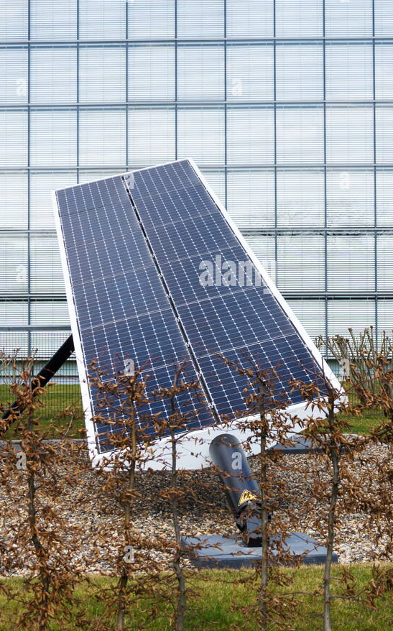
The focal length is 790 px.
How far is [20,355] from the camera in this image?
97.8ft

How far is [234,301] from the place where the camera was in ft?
41.0

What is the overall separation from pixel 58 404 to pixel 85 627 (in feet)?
46.0

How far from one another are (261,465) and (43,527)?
193 centimetres

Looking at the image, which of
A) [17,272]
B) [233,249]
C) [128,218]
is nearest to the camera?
[233,249]

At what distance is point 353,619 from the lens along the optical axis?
8057 millimetres

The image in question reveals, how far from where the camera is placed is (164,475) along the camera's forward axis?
1446cm

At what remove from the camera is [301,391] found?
22.6 feet

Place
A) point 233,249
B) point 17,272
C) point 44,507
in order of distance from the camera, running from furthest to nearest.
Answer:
point 17,272, point 233,249, point 44,507

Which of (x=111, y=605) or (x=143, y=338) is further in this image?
(x=143, y=338)

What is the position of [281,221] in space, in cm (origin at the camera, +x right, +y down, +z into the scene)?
(327, -358, 3003)

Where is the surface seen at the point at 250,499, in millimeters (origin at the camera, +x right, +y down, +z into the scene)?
(484, 1643, 7070)

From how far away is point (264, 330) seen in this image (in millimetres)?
11435

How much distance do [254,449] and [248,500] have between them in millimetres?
5870

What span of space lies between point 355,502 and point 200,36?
87.9 ft

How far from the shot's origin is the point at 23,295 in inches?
1192

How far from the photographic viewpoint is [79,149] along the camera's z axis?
30643mm

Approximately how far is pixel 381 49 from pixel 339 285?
366 inches

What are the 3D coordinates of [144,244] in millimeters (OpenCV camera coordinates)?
(-976, -1342, 15029)

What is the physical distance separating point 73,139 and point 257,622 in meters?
25.9

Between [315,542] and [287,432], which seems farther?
[315,542]

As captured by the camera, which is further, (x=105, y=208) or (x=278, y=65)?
(x=278, y=65)

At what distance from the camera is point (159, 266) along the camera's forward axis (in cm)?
1407
